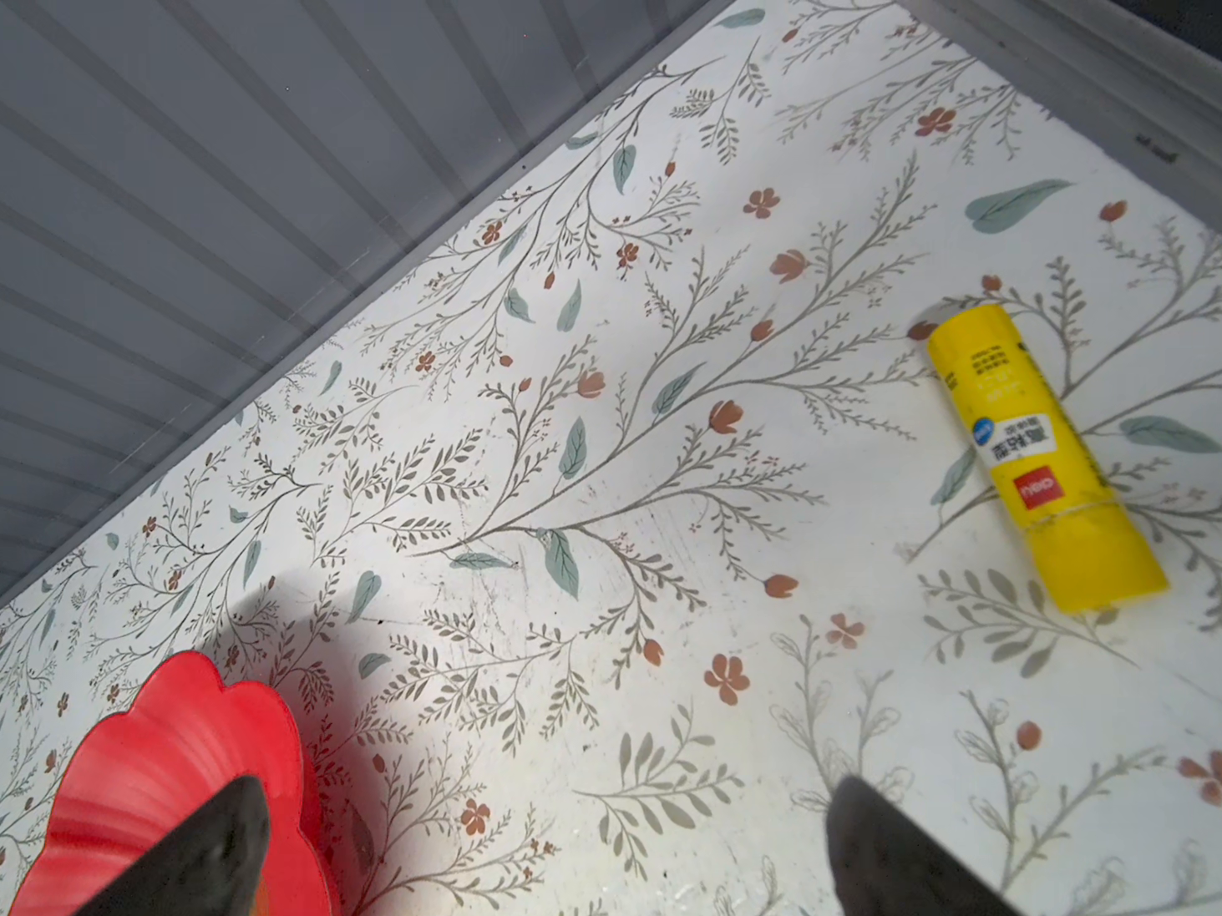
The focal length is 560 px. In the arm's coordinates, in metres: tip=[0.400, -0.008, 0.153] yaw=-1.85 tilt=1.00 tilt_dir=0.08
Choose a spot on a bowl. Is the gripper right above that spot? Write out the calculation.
Bowl: at (149, 781)
Where the gripper would land: (729, 787)
Offset right in the picture ≈ -0.337 m
Offset up in the picture ≈ 0.002 m
Picture right, in the arm's axes = (cos(yaw), sin(yaw)) = (cos(-1.85), sin(-1.85)) = (-0.276, -0.961)
Picture up, in the arm's axes = (-sin(yaw), cos(yaw)) = (0.961, -0.276)
Move = offset right × picture right + offset up × picture up = -0.337 × (-0.276, -0.961) + 0.002 × (0.961, -0.276) = (0.095, 0.323) m
New position = tip + move = (0.400, -0.008) + (0.095, 0.323) = (0.495, 0.315) m
Distance to move = √(0.095² + 0.323²) = 0.337 m
Lined up (within 0.02 m)? 0.337 ≥ 0.02, so no
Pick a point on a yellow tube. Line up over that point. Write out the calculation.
Yellow tube: at (1042, 460)
Where the gripper would land: (729, 787)
Offset right in the picture ≈ 0.112 m
Offset up in the picture ≈ 0.084 m
Picture right, in the arm's axes = (cos(yaw), sin(yaw)) = (cos(-1.85), sin(-1.85)) = (-0.276, -0.961)
Picture up, in the arm's axes = (-sin(yaw), cos(yaw)) = (0.961, -0.276)
Move = offset right × picture right + offset up × picture up = 0.112 × (-0.276, -0.961) + 0.084 × (0.961, -0.276) = (0.050, -0.131) m
New position = tip + move = (0.400, -0.008) + (0.050, -0.131) = (0.450, -0.139) m
Distance to move = √(0.050² + (-0.131)²) = 0.140 m
Lined up to begin with (within 0.02 m)? 0.140 ≥ 0.02, so no
